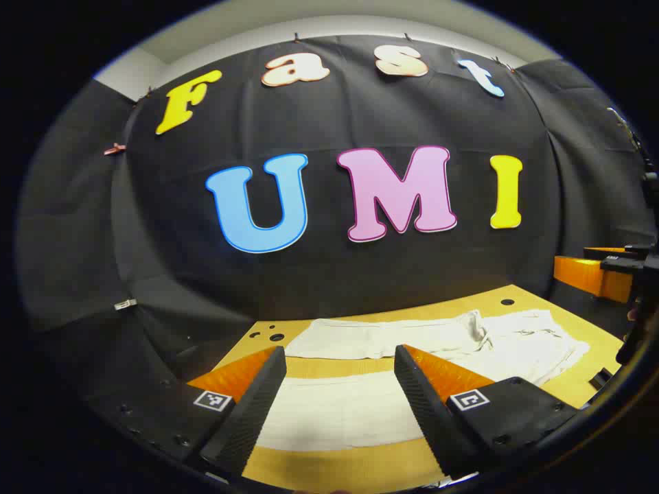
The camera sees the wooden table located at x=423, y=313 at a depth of 674 mm.
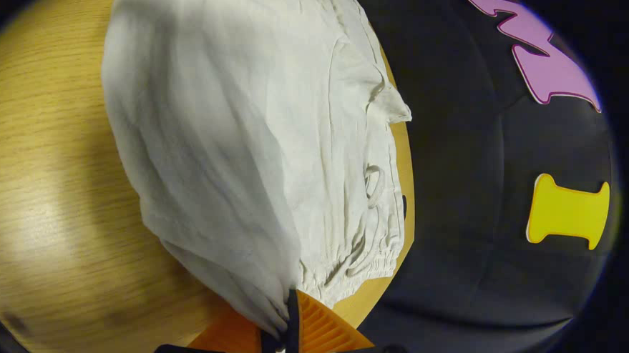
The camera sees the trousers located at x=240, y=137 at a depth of 114 mm.
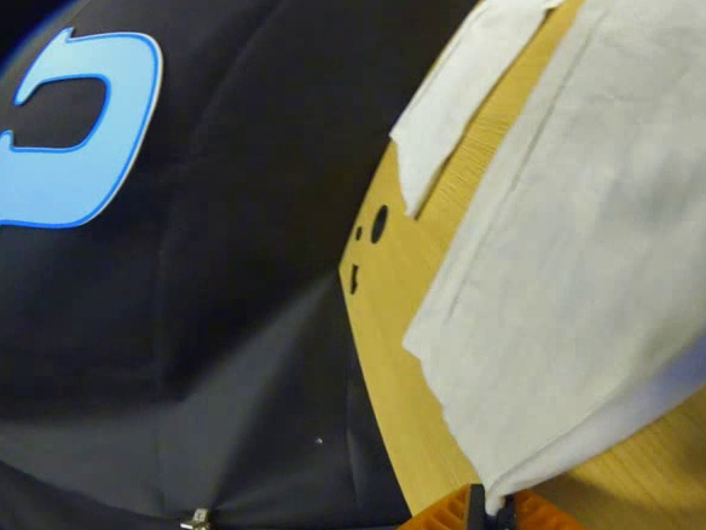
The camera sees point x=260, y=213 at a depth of 573 mm.
